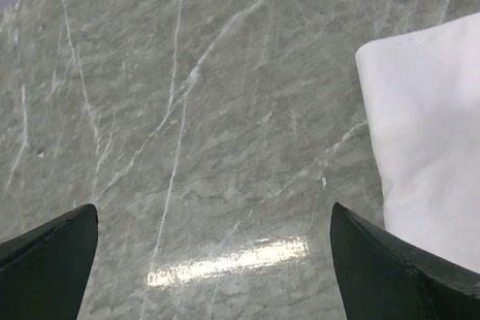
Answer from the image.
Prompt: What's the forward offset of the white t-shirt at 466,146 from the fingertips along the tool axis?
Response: Around 4.1 in

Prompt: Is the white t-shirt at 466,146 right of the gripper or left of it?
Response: Right

